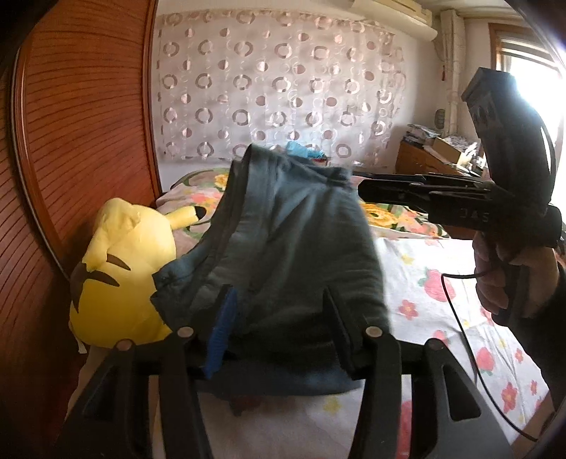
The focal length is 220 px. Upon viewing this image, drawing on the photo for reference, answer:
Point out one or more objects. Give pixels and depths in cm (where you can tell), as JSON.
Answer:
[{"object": "white floral sheet", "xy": [426, 329], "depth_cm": 22.0}, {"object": "reddish wooden slatted wardrobe", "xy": [81, 141]}, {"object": "yellow Pikachu plush", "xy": [120, 279], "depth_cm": 31.9}]

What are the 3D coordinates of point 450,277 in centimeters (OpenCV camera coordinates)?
(30.3, 7.6, 29.7)

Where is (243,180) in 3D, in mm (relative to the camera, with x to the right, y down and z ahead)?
(-39, -55, 216)

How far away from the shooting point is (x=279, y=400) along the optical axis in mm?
159

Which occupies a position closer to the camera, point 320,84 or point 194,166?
point 320,84

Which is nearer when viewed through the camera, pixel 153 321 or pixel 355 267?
pixel 355 267

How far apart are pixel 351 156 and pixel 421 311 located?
191.8cm

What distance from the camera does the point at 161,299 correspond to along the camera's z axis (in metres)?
0.135

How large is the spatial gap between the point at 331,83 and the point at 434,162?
111.5 cm

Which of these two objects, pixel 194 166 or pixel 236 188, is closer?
pixel 236 188

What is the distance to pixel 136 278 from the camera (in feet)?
1.137

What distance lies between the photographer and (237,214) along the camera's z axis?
7.88 inches

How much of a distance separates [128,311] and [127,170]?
0.649 metres

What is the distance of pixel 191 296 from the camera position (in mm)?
131

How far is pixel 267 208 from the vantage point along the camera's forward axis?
20.3 cm

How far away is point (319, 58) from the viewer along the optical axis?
1356mm

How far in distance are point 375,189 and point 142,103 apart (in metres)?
1.018

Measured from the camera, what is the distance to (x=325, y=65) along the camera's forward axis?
1396 millimetres
